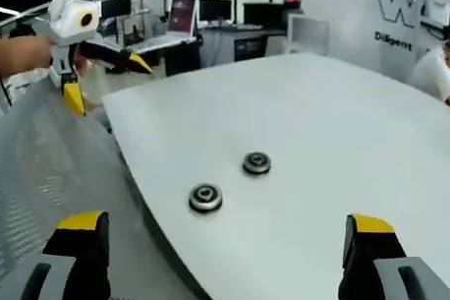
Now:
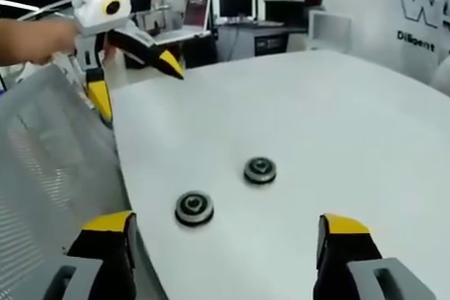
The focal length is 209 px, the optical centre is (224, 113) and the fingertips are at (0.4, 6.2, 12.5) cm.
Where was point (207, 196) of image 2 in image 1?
[217, 187]
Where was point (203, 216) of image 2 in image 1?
[213, 204]
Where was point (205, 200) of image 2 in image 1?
[215, 190]
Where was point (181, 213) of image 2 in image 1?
[195, 202]
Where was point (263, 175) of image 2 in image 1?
[260, 167]
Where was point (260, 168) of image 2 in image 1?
[257, 161]
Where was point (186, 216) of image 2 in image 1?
[199, 205]
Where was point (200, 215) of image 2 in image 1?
[212, 204]
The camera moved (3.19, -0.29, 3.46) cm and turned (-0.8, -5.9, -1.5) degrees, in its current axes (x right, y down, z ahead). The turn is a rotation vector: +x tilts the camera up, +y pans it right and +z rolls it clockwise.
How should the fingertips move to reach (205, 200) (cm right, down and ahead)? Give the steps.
Match in image 1: (215, 190)
Lens distortion: small
Corrected for the turn = (215, 190) rotated by (0.8, 5.9, 1.5) degrees = (235, 187)
Disparity in x = 235 - 205 = 30 px
Pixels from centre = 235 - 224 = 11 px
Depth = (focal length * move right - pixels from centre * move ahead) / disparity = (209 * 3.19 - 11 * 3.46) / 30 = (666.71 - 38.06) / 30 = 628.65 / 30 = 21.0 cm
Right of the camera ~ -2.0 cm
Down from the camera ~ 9.4 cm
From the fingertips = (right, down, depth) - fingertips = (-2.0, 9.4, 21.0) - (0.4, 6.2, 12.5) = (-2.4, 3.2, 8.5) cm
Would closing now pinch that exact spot? no
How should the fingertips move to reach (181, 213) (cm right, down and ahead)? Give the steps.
Match in image 1: (195, 202)
Lens distortion: large, but it has little effect on this depth
Corrected for the turn = (195, 202) rotated by (0.8, 5.9, 1.5) degrees = (215, 197)
Disparity in x = 215 - 181 = 34 px
Pixels from centre = 215 - 224 = -9 px
Depth = (focal length * move right - pixels from centre * move ahead) / disparity = (209 * 3.19 - (-9) * 3.46) / 34 = (666.71 - (-31.14)) / 34 = 697.85 / 34 = 20.5 cm
Right of the camera ~ -4.7 cm
Down from the camera ~ 11.0 cm
From the fingertips = (right, down, depth) - fingertips = (-4.7, 11.0, 20.5) - (0.4, 6.2, 12.5) = (-5.1, 4.8, 8.0) cm
Would closing now pinch that exact spot? no
